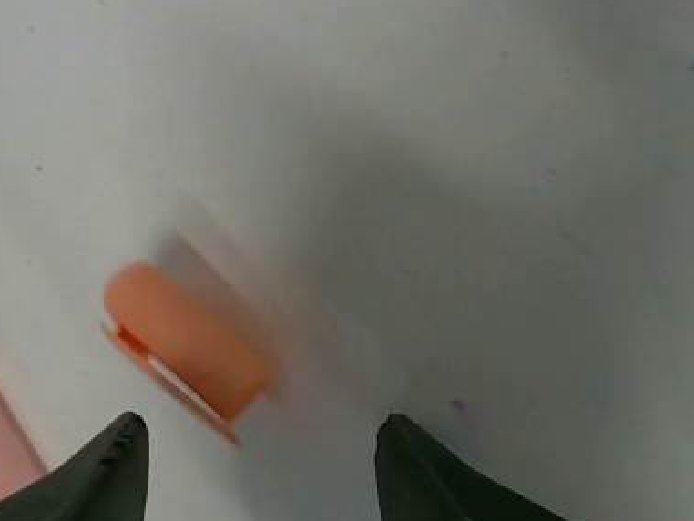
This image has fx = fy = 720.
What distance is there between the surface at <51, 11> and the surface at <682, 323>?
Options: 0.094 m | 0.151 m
0.151 m
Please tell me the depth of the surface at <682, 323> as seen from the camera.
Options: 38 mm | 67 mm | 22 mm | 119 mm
119 mm
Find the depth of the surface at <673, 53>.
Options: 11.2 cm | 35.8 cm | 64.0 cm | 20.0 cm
11.2 cm
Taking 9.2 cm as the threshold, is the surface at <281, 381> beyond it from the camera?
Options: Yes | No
Yes
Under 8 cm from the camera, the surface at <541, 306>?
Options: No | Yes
No
